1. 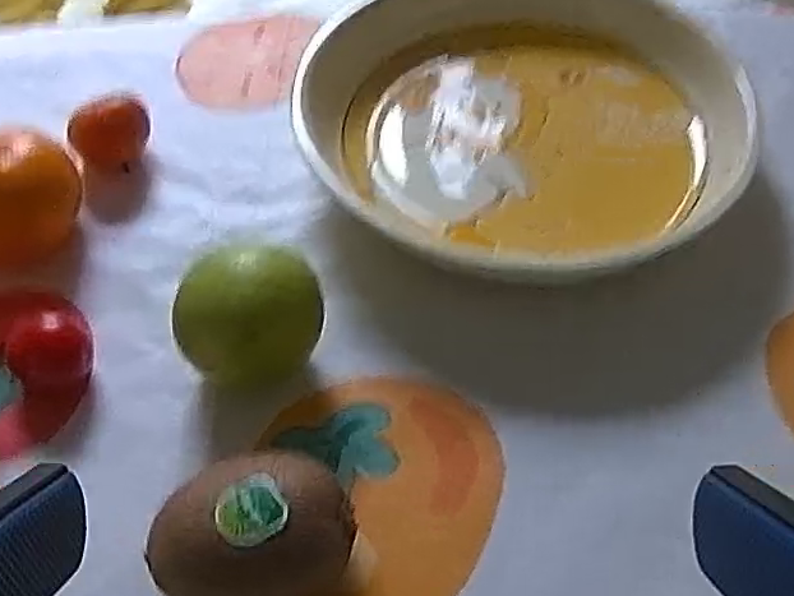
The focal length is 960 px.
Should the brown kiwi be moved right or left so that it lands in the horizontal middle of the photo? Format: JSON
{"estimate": "right"}
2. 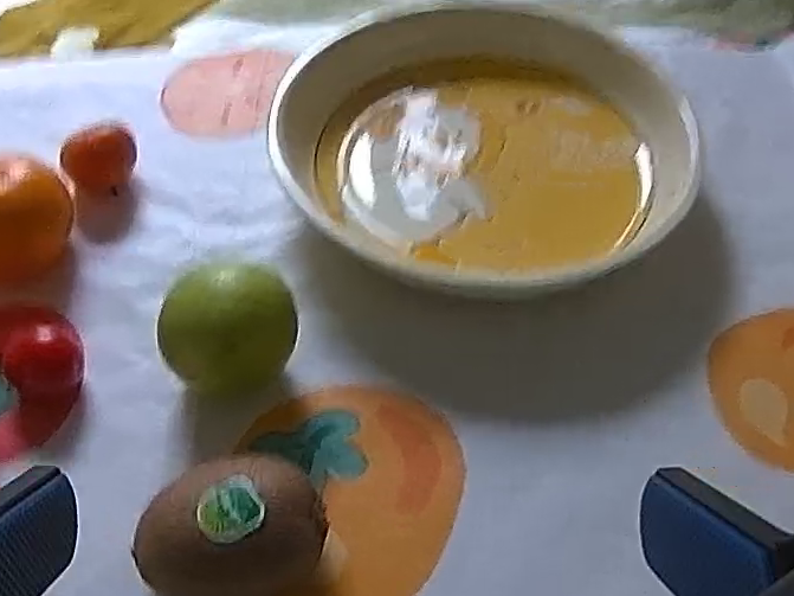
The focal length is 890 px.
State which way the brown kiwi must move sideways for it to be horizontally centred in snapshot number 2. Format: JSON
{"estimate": "right"}
